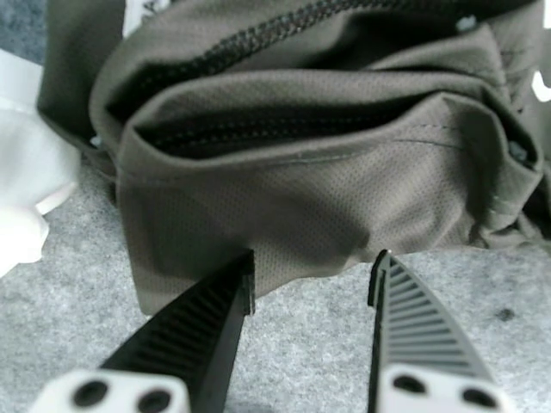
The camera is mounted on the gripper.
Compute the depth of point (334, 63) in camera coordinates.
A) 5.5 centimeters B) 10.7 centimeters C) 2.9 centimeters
B)

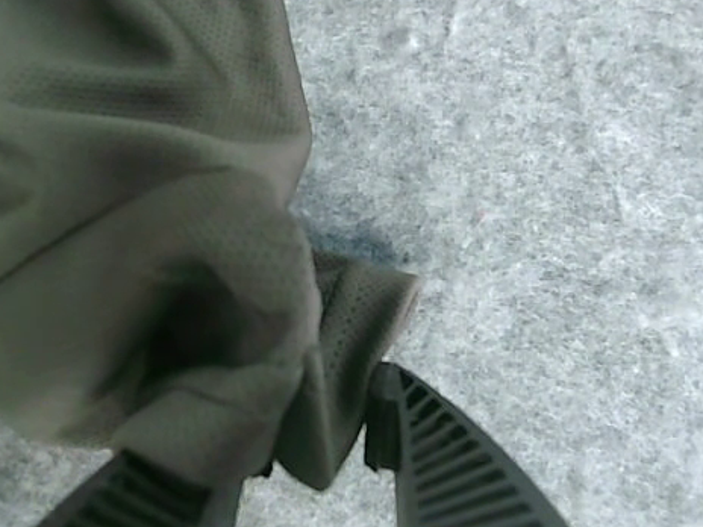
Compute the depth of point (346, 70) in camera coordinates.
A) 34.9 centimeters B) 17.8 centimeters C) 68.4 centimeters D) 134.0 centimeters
B)

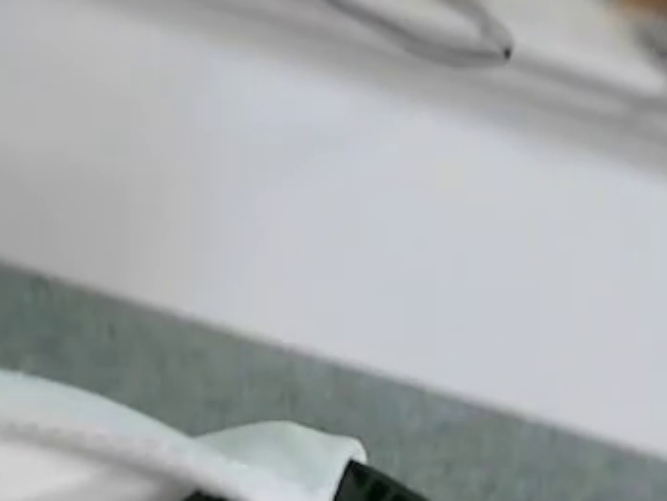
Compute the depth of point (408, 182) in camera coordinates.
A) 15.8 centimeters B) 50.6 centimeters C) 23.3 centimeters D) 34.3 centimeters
B)

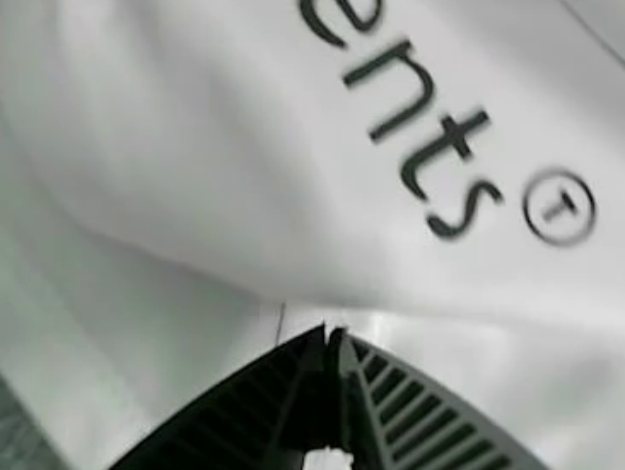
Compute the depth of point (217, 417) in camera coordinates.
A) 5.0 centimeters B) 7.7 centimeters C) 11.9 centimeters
C)

